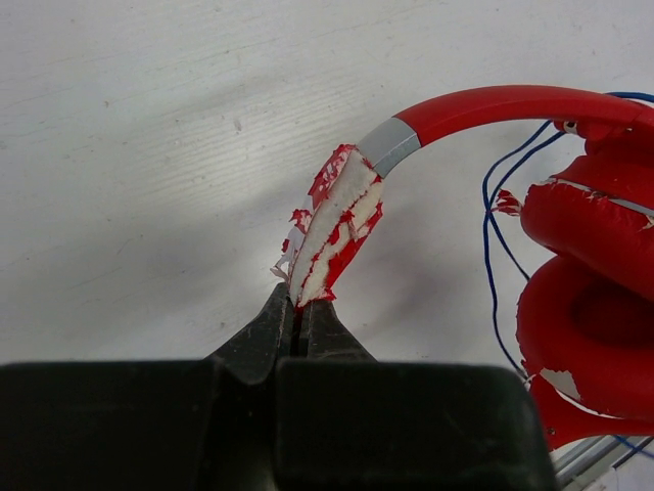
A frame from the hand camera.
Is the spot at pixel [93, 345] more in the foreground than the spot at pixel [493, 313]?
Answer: Yes
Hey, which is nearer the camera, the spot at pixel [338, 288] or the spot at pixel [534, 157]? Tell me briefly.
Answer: The spot at pixel [338, 288] is nearer.
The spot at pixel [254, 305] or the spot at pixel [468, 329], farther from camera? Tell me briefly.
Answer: The spot at pixel [468, 329] is further away.
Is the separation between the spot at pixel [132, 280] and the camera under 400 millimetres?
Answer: Yes
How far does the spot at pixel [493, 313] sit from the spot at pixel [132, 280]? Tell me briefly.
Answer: approx 256 millimetres
